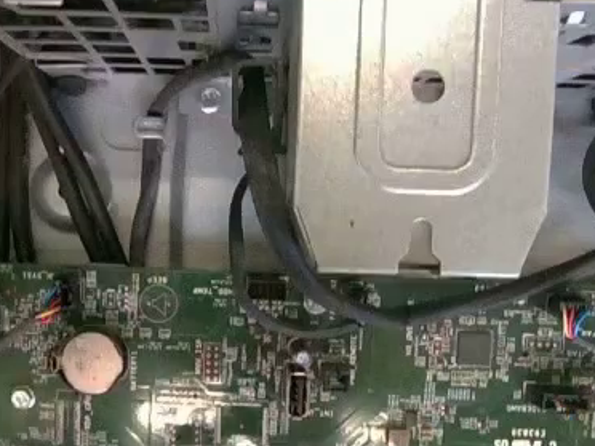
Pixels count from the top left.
Between point (191,165) and the grey drive cage seen at (415,66), the nearer to the camera turns out to be the grey drive cage seen at (415,66).
The vector from the grey drive cage seen at (415,66) to point (95,269) has a length of 12.3 cm.
The camera is separated from point (272,326) by 20.1 cm.
In camera coordinates, point (95,269) has a depth of 19.8 cm.
Straight-line distance, point (339,270) to point (477,398): 11.3 cm.
